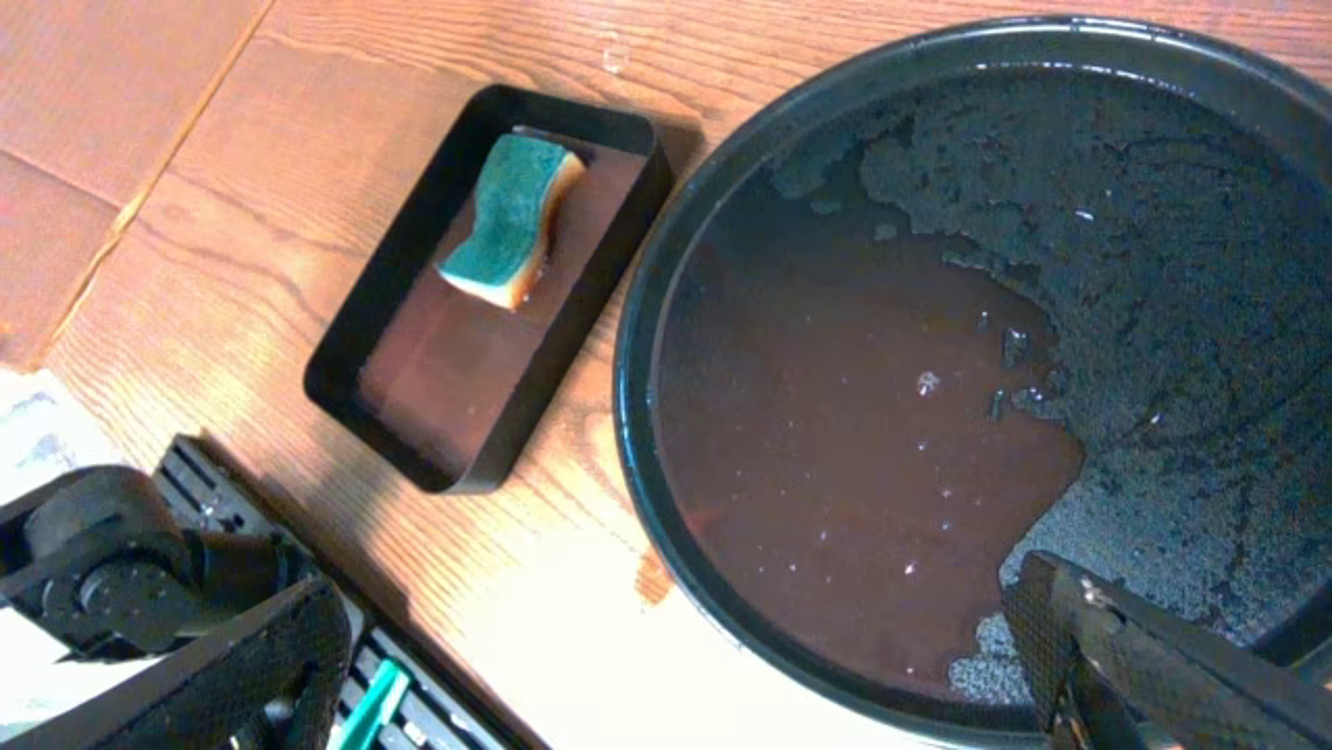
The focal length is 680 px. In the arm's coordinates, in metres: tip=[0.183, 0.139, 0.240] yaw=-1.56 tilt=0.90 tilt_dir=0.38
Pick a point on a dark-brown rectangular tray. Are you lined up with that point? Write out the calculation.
Dark-brown rectangular tray: pixel (450, 376)
Spot straight below the gripper: (890, 644)
Error right in the image ~ -0.276 m
Error up in the image ~ 0.174 m
Image right, in the arm's axes = (cos(yaw), sin(yaw)) = (cos(-1.56), sin(-1.56)) = (0.011, -1.000)
Image up, in the arm's axes = (-sin(yaw), cos(yaw)) = (1.000, 0.011)
Move = error right * image right + error up * image up = -0.276 * (0.011, -1.000) + 0.174 * (1.000, 0.011) = (0.171, 0.278) m
Target = tip + move = (0.183, 0.139) + (0.171, 0.278) = (0.354, 0.417) m
Length of the move = sqrt(0.171**2 + 0.278**2) = 0.326 m
Lined up (within 0.02 m)? 0.326 >= 0.02, so no
